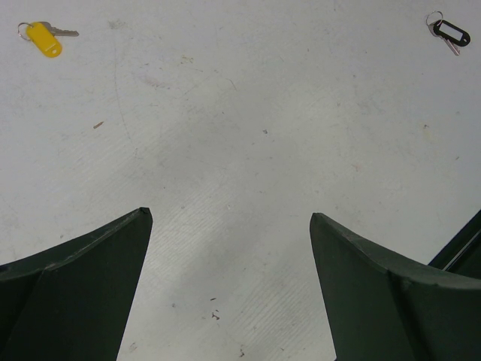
How far is the small silver key near (55,31) to the yellow key near (39,34)?

18 mm

What would the yellow key near (39,34) measure tip to tip?

49 mm

For a two-finger grasp, how wide is the yellow key near (39,34)?

22 mm

What is the distance between the camera and the small silver key near (55,31)?

345 mm

What is the depth value of the yellow key near (39,34)?

341 mm

